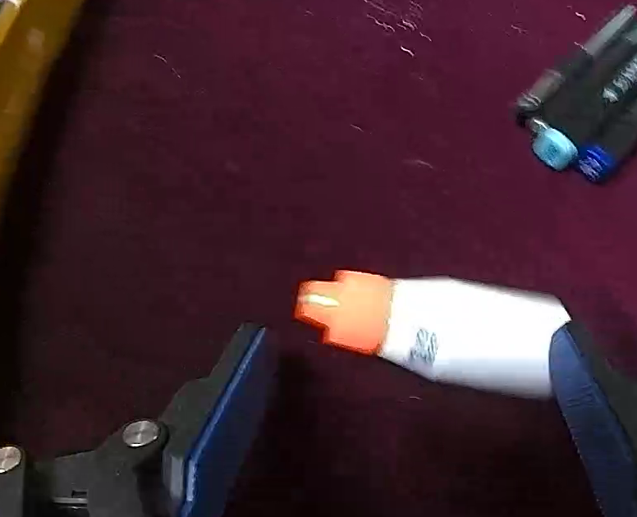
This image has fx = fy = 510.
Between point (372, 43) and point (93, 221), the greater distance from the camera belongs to point (372, 43).
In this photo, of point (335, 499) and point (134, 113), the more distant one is point (134, 113).
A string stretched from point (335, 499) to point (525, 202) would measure 11.9 cm.
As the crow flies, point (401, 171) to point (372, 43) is 7.0 cm.
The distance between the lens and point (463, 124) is 18.4 cm.
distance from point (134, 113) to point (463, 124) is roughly 12.8 cm
